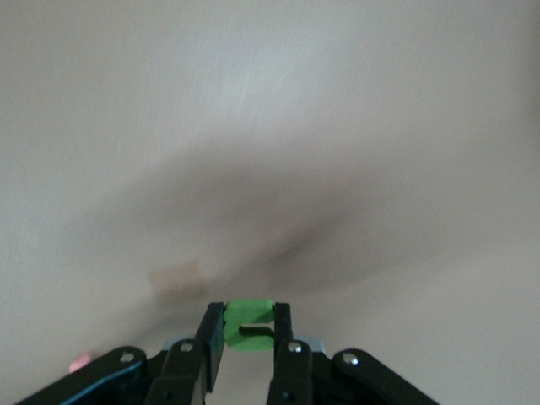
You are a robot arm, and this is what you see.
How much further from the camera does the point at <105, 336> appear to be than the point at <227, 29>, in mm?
29 mm
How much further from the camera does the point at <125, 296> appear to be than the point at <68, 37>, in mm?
26 mm
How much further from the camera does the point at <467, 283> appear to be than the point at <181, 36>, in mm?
27 mm
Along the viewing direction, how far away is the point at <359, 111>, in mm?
175 mm
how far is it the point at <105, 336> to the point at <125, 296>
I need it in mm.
29 mm
